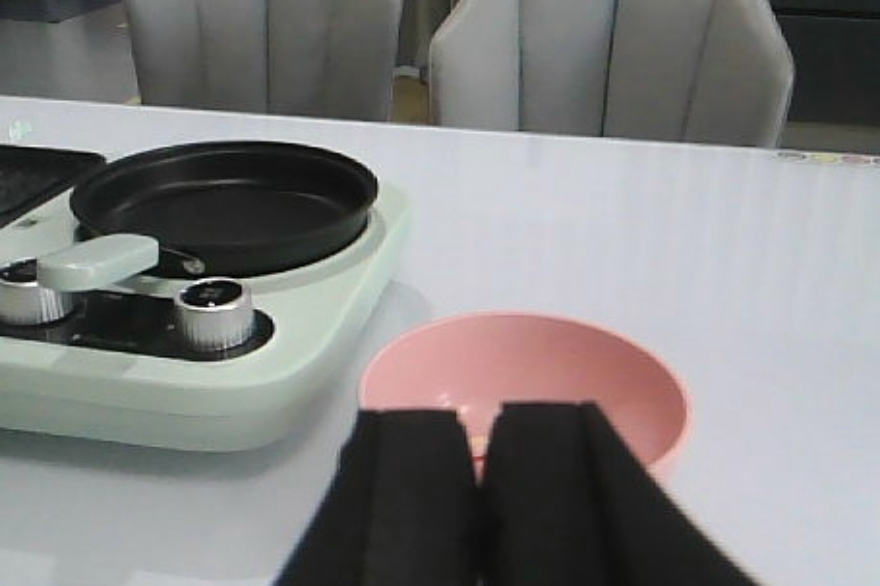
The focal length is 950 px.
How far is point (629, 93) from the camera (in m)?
1.331
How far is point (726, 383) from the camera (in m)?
0.507
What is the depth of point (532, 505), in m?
0.095
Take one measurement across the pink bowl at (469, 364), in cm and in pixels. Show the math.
Real size ≈ 13.2 cm
Opposite edges: (360, 383), (685, 393)
Apparent size = sqrt((685 - 360)^2 + (393 - 383)^2) = 325 px
